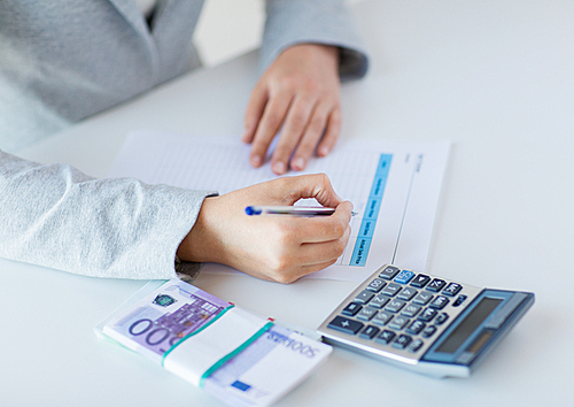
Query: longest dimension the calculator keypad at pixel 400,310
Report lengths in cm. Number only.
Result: 11.8
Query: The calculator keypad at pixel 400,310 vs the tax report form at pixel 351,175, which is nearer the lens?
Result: calculator keypad
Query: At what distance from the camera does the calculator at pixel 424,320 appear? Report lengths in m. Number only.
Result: 0.626
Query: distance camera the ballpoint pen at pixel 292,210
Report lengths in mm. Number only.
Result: 673
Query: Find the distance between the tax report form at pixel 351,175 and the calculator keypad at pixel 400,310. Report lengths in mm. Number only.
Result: 236
